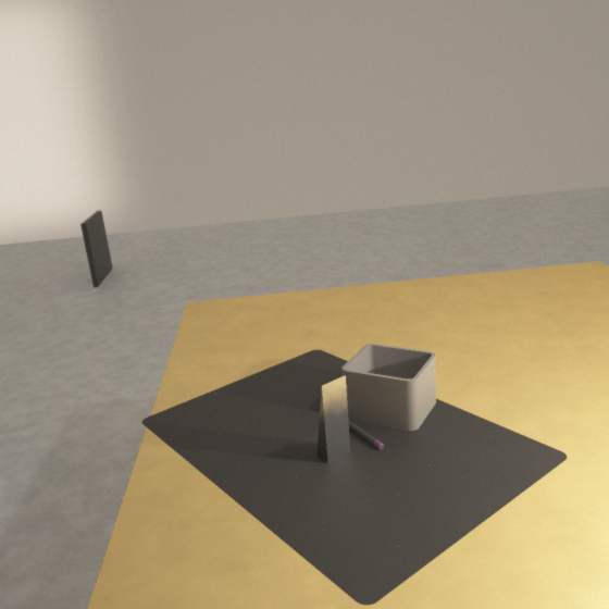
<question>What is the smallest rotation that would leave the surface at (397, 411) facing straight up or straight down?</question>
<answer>about 90°</answer>
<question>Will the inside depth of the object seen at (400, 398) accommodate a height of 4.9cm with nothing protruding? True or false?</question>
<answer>true</answer>
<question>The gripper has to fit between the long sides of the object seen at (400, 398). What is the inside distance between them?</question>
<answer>about 9.6cm</answer>
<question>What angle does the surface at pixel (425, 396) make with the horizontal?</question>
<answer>about 90°</answer>
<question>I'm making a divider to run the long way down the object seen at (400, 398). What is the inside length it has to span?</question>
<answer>about 11.0cm</answer>
